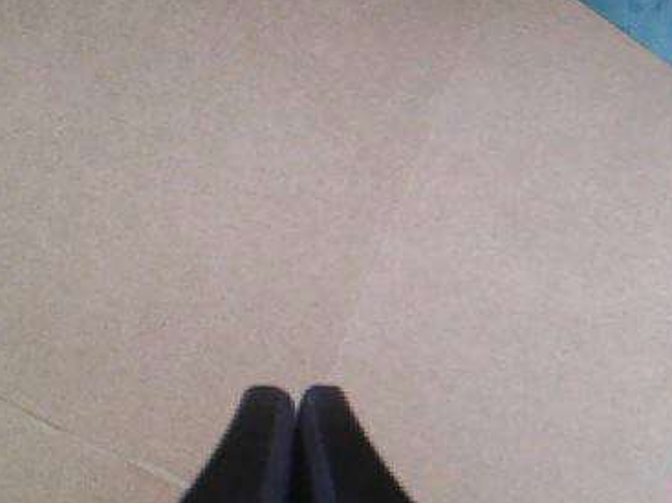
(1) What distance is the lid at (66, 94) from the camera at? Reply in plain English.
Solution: Maybe 27.0 cm.
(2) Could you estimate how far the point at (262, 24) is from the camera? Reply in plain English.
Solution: Depth: 26.9 cm.
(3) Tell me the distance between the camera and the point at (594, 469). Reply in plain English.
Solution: Its depth is about 25.0 cm.
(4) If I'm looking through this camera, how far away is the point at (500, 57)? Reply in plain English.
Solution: Roughly 26.4 cm from the viewpoint.
